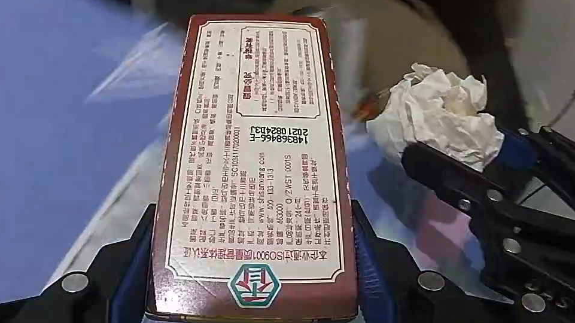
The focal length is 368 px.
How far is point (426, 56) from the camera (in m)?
0.389
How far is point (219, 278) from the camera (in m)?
0.091
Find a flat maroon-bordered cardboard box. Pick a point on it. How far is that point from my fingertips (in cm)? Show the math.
Where the fingertips would meet: at (253, 219), depth ≈ 13.1 cm
Flat maroon-bordered cardboard box: at (255, 164), depth ≈ 11.0 cm
Ahead = object depth - fingertip depth = 11.0 - 13.1 = -2.1 cm
Right of the fingertips ≈ 0.1 cm
Down from the fingertips ≈ -2.2 cm
Total distance = sqrt(ahead^2 + right^2 + down^2) = sqrt((-2.1)^2 + 0.1^2 + (-2.2)^2) = 3.0 cm
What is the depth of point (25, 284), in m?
0.159
